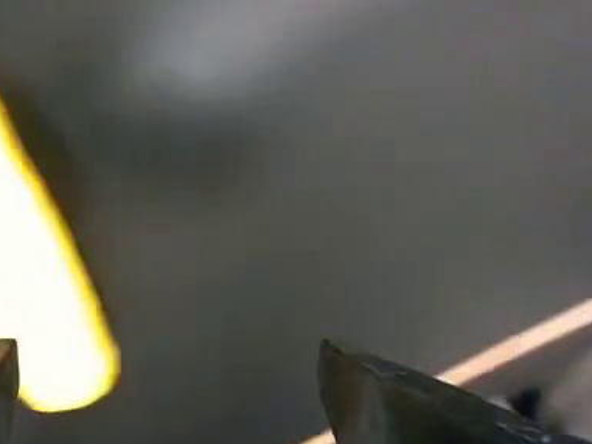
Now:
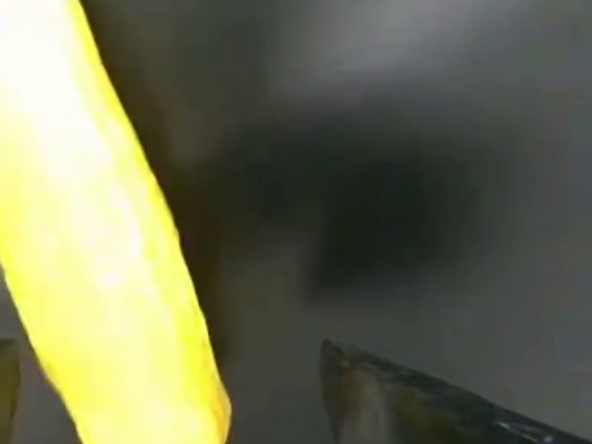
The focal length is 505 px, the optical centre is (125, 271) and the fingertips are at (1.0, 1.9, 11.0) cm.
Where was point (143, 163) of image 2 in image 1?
[50, 201]
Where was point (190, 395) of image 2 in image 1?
[91, 347]
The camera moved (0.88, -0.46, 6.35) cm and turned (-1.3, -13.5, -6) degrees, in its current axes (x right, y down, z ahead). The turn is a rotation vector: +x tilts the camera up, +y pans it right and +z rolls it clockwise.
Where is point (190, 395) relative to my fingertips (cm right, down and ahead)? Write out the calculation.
Same point in image 1: (91, 347)
Lens distortion: small
Without the rotation = (91, 347) rotated by (1.3, 13.5, 6) degrees = (203, 338)
Shift in y = 338 - 395 = -57 px
Pixels from centre = 338 - 271 = 67 px
Depth = (focal length * move down - pixels from centre * move ahead) / shift = (505 * (-0.46) - 67 * 6.35) / (-57) = (-232.3 - 425.45) / (-57) = -657.75 / (-57) = 11.5 cm
Right of the camera = (x - centre x) * depth / focal length = (190 - 125) * 11.5 / 505 = 1.5 cm
Down from the camera = (y - centre y) * depth / focal length = (395 - 271) * 11.5 / 505 = 2.8 cm
Offset = (right, down, depth) - fingertips = (1.5, 2.8, 11.5) - (1.0, 1.9, 11.0) = (0.5, 0.9, 0.5) cm
Is that point where the fingertips would close? maybe
